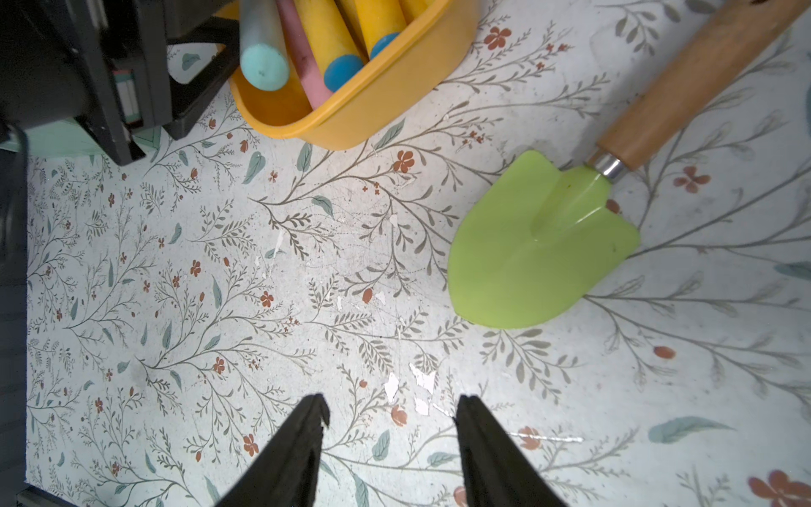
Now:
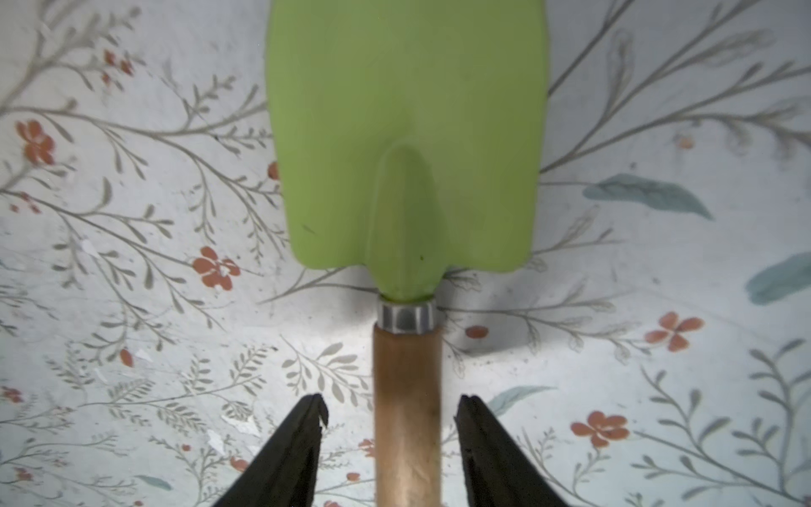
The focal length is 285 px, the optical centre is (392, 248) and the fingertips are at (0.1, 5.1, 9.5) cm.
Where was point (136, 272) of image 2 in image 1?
[414, 241]
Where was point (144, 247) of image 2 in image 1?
[430, 228]
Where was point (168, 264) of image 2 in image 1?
[439, 241]
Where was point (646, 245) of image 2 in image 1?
out of view
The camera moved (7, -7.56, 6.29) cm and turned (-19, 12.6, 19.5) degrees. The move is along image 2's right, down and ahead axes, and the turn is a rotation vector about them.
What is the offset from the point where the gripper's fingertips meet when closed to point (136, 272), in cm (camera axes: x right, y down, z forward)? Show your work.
Same point in image 1: (414, 241)
Lens distortion: small
With the camera's turn undone = (414, 241) rotated by (19, -12.6, -19.5) degrees = (330, 146)
Disparity in x = 330 - 136 = 194 px
Pixels from centre = 330 - 392 = -62 px
Depth = (focal length × move right - pixels from centre × move ahead) / disparity = (285 × 7 - (-62) × 6.29) / 194 = (1995 - (-389.98)) / 194 = 2384.98 / 194 = 12.3 cm
Right of the camera = (x - centre x) × depth / focal length = (136 - 392) × 12.3 / 285 = -11.0 cm
Down from the camera = (y - centre y) × depth / focal length = (272 - 248) × 12.3 / 285 = 1.0 cm
Offset = (right, down, depth) - fingertips = (-11.0, 1.0, 12.3) - (0.1, 5.1, 9.5) = (-11.1, -4.1, 2.8) cm
Would the fingertips close on that exact spot? no
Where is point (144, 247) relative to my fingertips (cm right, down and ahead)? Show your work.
Same point in image 1: (430, 228)
Lens distortion: small
With the camera's turn undone = (430, 228) rotated by (19, -12.6, -19.5) degrees = (341, 127)
Disparity in x = 341 - 144 = 197 px
Pixels from centre = 341 - 392 = -51 px
Depth = (focal length × move right - pixels from centre × move ahead) / disparity = (285 × 7 - (-51) × 6.29) / 197 = (1995 - (-320.79)) / 197 = 2315.79 / 197 = 11.8 cm
Right of the camera = (x - centre x) × depth / focal length = (144 - 392) × 11.8 / 285 = -10.3 cm
Down from the camera = (y - centre y) × depth / focal length = (247 - 248) × 11.8 / 285 = 0.0 cm
Offset = (right, down, depth) - fingertips = (-10.3, 0.0, 11.8) - (0.1, 5.1, 9.5) = (-10.4, -5.1, 2.3) cm
Would the fingertips close on that exact spot? no
